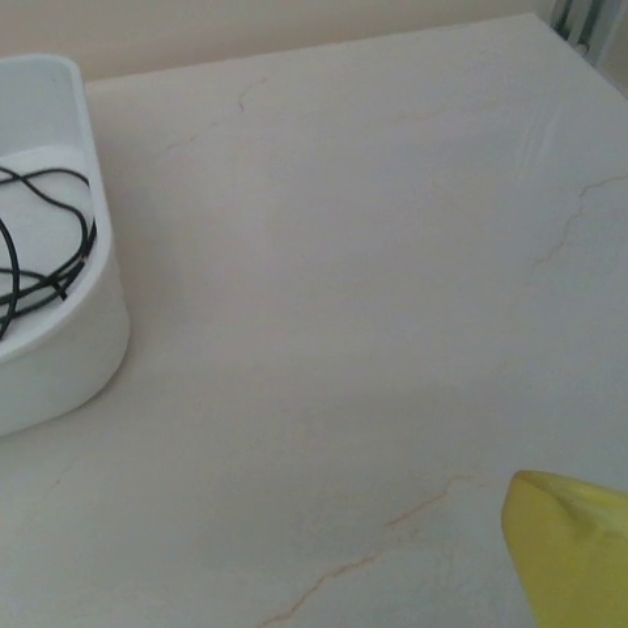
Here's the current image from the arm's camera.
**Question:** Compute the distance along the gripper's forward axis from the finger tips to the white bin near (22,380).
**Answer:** About 3.3 inches

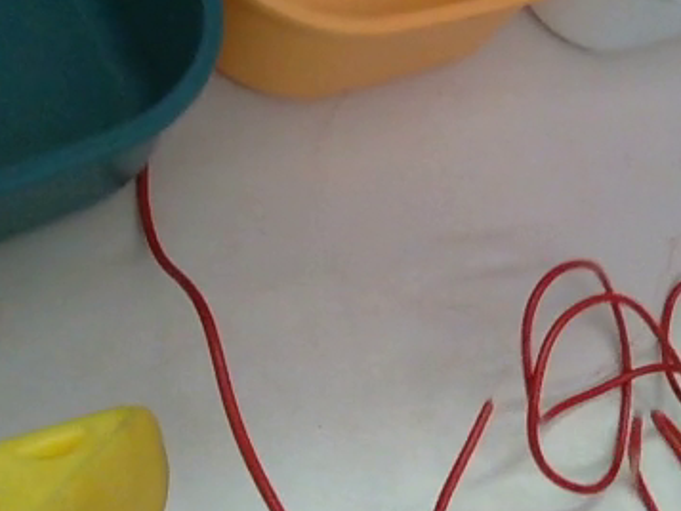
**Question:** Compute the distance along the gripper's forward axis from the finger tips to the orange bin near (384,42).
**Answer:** About 7.0 inches

